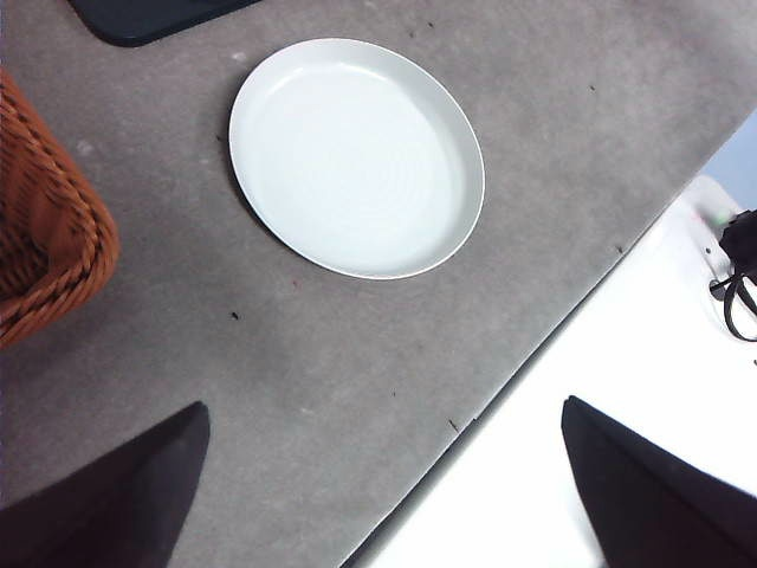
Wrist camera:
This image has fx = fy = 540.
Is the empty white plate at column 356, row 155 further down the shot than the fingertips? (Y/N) N.
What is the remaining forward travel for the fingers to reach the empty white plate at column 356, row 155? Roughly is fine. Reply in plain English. Projected onto the approach axis, the distance from the fingertips to the empty white plate at column 356, row 155 comes to 0.30 m.
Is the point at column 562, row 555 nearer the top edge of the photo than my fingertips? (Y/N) N.
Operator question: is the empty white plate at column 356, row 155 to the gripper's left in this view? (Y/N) Y.
